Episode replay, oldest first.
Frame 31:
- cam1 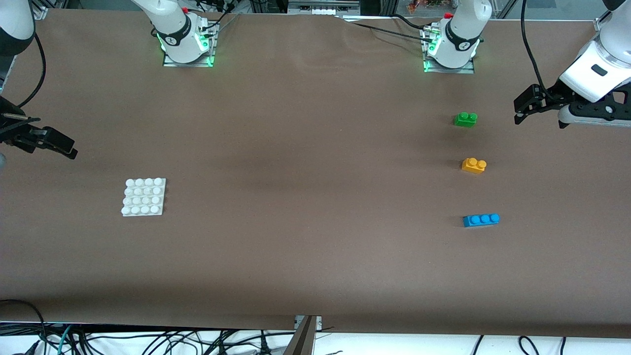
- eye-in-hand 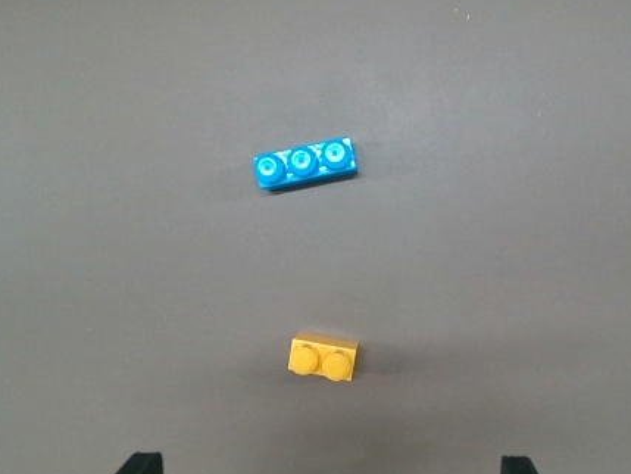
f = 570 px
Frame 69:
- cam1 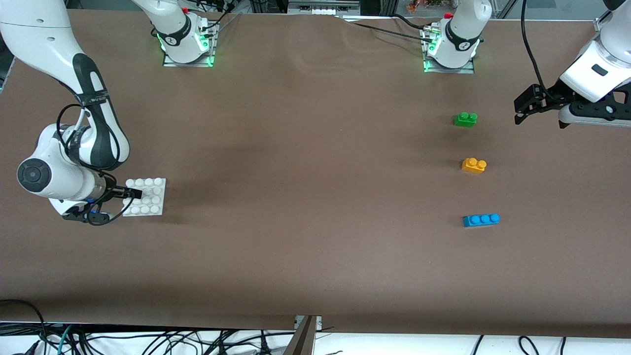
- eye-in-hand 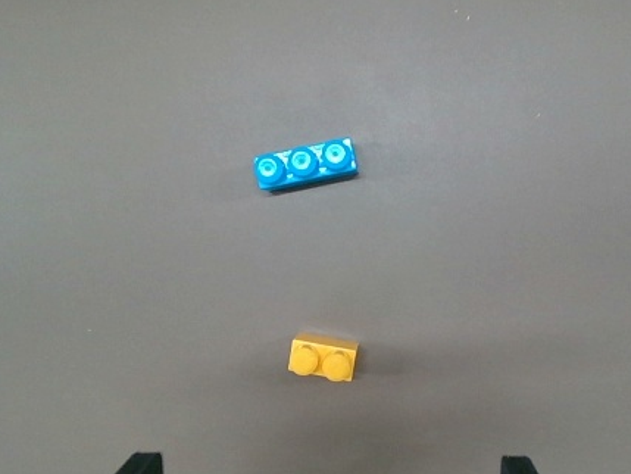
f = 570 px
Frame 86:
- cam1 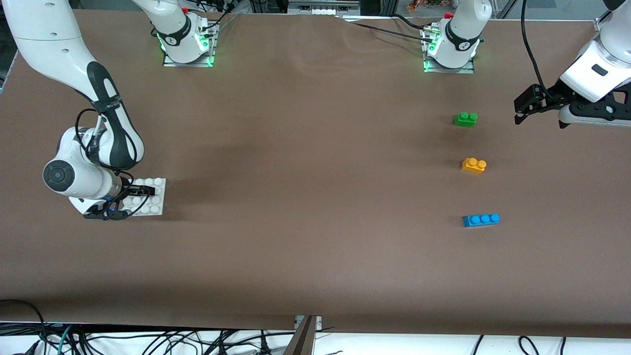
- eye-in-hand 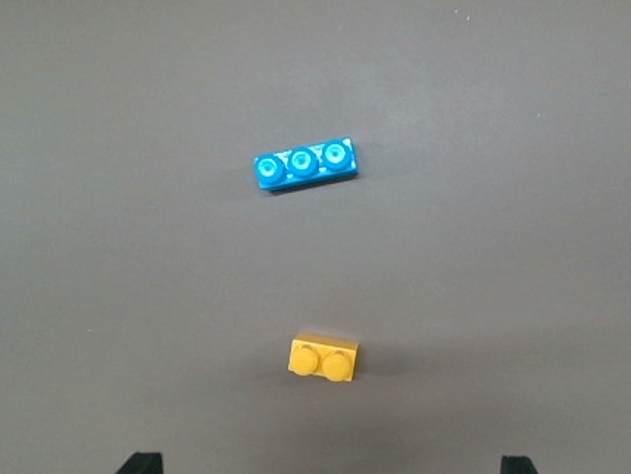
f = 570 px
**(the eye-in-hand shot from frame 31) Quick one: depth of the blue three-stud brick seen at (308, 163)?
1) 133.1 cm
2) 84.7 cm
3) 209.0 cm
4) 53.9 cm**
4)

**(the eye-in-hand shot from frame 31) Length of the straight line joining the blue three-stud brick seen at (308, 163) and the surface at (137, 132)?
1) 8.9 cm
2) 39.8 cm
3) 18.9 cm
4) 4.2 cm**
3)

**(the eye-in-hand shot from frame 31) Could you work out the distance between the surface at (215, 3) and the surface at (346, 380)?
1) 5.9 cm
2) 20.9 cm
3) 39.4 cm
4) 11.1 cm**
3)

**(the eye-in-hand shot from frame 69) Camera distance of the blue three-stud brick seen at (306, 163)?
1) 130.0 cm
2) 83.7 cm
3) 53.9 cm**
3)

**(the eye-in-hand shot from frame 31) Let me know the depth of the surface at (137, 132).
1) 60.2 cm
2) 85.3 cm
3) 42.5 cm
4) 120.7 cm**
1)

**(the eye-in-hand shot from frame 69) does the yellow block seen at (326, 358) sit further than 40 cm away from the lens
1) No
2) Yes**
2)

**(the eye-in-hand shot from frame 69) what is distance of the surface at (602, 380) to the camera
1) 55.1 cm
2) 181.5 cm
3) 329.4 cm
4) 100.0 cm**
1)

